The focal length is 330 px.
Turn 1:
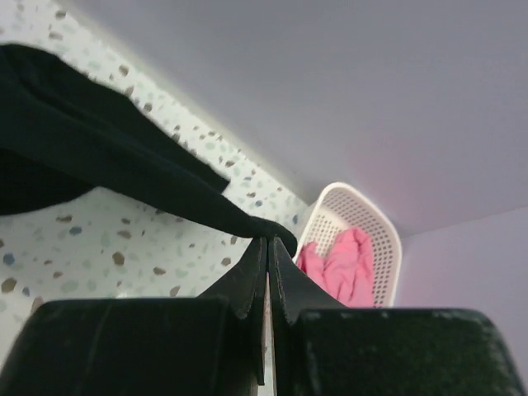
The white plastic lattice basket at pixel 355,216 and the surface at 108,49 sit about 57.2 centimetres from each other.
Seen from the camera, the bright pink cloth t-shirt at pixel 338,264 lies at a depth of 63.9 centimetres.
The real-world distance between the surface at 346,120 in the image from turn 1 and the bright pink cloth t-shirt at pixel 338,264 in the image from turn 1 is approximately 27.7 centimetres.
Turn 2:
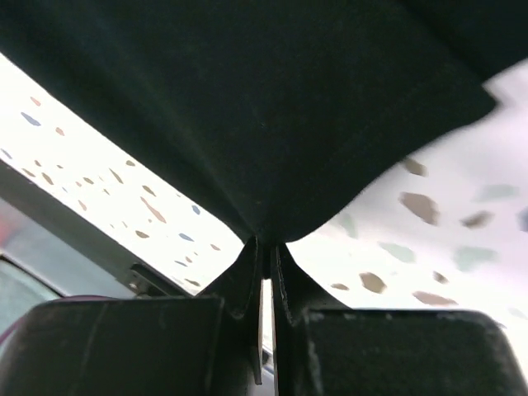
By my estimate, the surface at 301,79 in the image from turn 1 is 50.7 centimetres from the camera.
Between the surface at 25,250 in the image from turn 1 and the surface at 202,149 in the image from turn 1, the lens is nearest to the surface at 25,250 in the image from turn 1.
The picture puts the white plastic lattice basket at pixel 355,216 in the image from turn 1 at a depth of 69.9 centimetres.
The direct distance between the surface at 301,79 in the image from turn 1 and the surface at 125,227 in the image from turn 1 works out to 35.7 centimetres.
